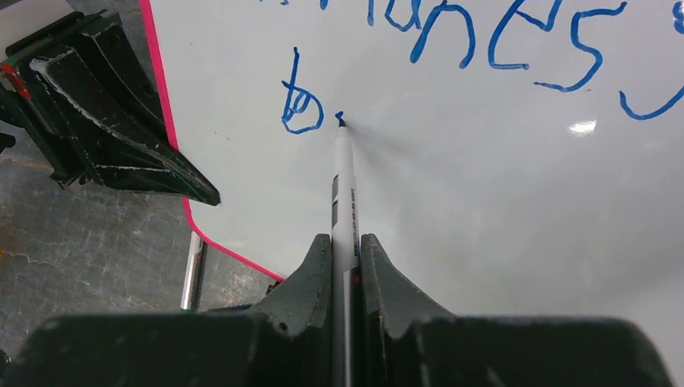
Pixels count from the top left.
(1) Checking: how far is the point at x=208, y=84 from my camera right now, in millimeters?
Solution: 208 mm
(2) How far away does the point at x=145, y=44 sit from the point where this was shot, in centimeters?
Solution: 36 cm
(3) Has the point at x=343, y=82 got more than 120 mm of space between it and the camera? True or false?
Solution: true
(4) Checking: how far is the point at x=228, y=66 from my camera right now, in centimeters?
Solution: 19 cm
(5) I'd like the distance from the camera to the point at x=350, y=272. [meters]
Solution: 0.10 m
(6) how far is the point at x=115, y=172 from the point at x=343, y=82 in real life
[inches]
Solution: 7 in
